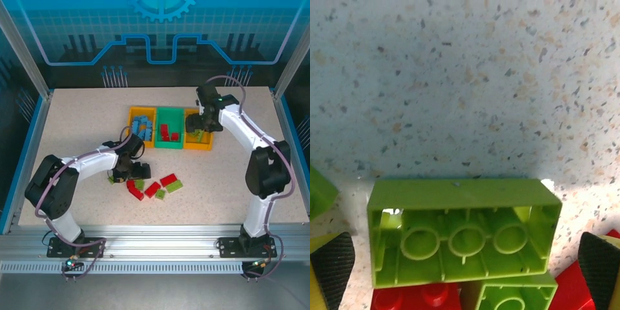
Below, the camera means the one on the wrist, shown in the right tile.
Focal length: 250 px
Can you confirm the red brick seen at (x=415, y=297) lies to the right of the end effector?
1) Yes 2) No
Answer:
2
